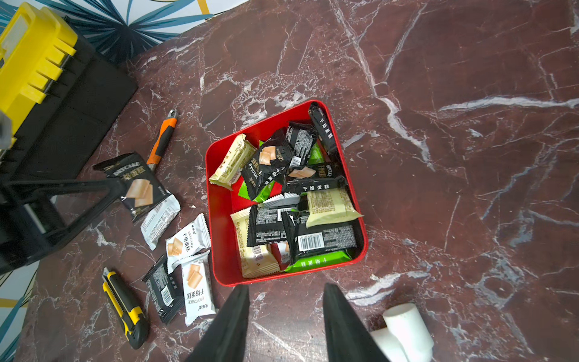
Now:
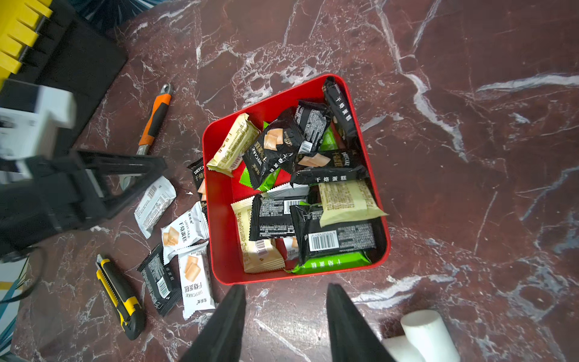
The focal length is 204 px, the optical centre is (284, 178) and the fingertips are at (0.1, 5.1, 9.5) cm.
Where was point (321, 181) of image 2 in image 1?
[308, 190]
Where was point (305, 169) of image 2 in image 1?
[294, 179]
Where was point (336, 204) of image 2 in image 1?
[320, 208]
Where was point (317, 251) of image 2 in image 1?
[305, 251]
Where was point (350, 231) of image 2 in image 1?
[334, 233]
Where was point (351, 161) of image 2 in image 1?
[333, 172]
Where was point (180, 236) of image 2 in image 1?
[184, 246]
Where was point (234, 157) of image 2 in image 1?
[233, 172]
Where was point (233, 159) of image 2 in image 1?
[233, 174]
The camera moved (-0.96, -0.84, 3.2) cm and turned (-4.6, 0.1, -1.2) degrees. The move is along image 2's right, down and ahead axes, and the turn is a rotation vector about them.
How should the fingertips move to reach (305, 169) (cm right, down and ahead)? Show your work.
Same point in image 1: (294, 179)
Lens distortion: small
Corrected for the turn = (294, 179) rotated by (4.6, -0.1, 1.2) degrees = (294, 163)
Parallax in x = 294 − 305 = -11 px
Pixels from centre = 294 − 284 = 10 px
Depth = (focal length × move right − pixels from centre × move ahead) ÷ parallax = (204 × (-0.96) − 10 × 3.2) ÷ (-11) = (-195.84 − 32) ÷ (-11) = -227.84 ÷ (-11) = 20.7 cm
Right of the camera = (x − centre x) × depth ÷ focal length = (305 − 284) × 20.7 ÷ 204 = 2.1 cm
Down from the camera = (y − centre y) × depth ÷ focal length = (169 − 178) × 20.7 ÷ 204 = -0.9 cm
Offset = (right, down, depth) − fingertips = (2.1, -0.9, 20.7) − (0.1, 5.1, 9.5) = (2.0, -6.0, 11.2) cm
Would the fingertips close on that exact spot? no
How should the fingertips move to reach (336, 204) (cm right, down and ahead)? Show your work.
Same point in image 1: (320, 208)
Lens distortion: small
Corrected for the turn = (320, 208) rotated by (4.6, -0.1, 1.2) degrees = (319, 192)
Parallax in x = 319 − 336 = -17 px
Pixels from centre = 319 − 284 = 35 px
Depth = (focal length × move right − pixels from centre × move ahead) ÷ parallax = (204 × (-0.96) − 35 × 3.2) ÷ (-17) = (-195.84 − 112) ÷ (-17) = -307.84 ÷ (-17) = 18.1 cm
Right of the camera = (x − centre x) × depth ÷ focal length = (336 − 284) × 18.1 ÷ 204 = 4.6 cm
Down from the camera = (y − centre y) × depth ÷ focal length = (204 − 178) × 18.1 ÷ 204 = 2.3 cm
Offset = (right, down, depth) − fingertips = (4.6, 2.3, 18.1) − (0.1, 5.1, 9.5) = (4.5, -2.8, 8.6) cm
Would the fingertips close on that exact spot? no
